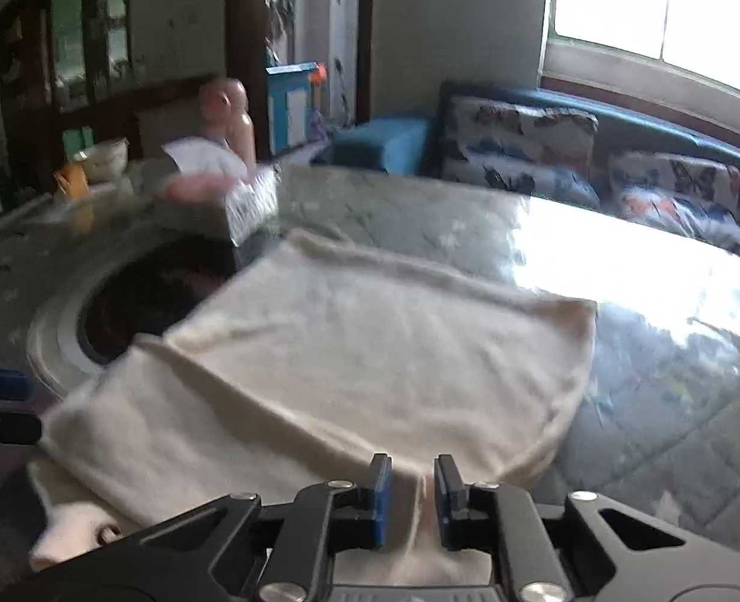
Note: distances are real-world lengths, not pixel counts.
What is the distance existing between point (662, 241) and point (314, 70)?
3.502m

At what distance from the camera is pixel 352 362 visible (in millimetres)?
271

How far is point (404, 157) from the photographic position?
147.8 centimetres

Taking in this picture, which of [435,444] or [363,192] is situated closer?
[435,444]

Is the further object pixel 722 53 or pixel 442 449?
pixel 722 53

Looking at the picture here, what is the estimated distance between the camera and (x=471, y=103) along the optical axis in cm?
167.4

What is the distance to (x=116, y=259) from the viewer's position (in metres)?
0.433

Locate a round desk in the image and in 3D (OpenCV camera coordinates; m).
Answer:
(711, 374), at (0.260, 0.048, 0.262)

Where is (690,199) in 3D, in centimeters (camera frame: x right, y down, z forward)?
(125.1, -45.4, 139.5)

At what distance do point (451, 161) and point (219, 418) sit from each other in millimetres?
1566

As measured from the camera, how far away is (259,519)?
8.4cm

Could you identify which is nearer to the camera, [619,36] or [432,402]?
[432,402]

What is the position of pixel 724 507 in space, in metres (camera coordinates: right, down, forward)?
(0.198, 0.110, 0.168)

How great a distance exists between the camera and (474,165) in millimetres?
1560

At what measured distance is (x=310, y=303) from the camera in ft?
1.089

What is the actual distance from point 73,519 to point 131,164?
847mm

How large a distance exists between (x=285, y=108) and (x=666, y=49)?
2626mm

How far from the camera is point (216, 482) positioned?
19.1cm
